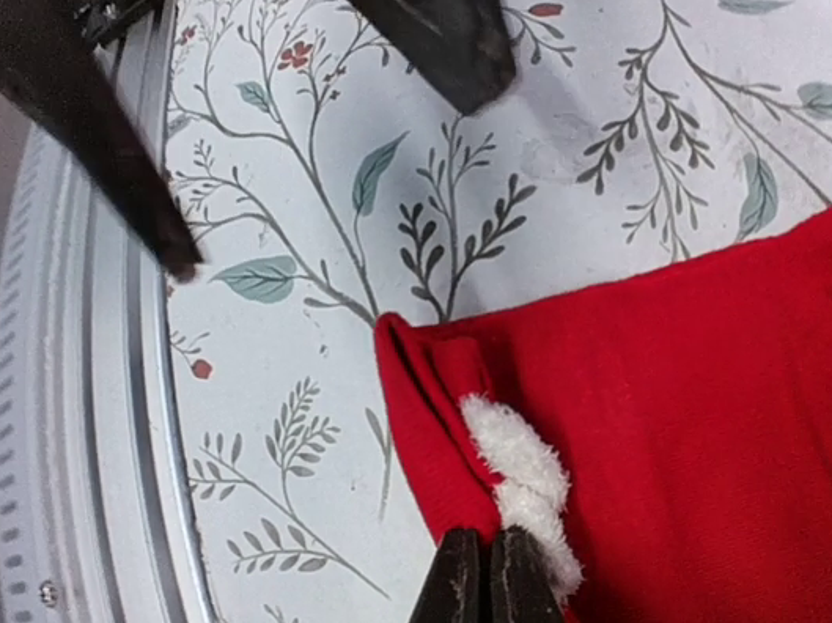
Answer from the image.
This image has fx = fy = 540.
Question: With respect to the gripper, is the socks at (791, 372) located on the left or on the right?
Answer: right

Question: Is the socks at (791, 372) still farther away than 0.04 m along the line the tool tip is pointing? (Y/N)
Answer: N

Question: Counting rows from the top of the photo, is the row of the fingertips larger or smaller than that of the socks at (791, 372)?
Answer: larger

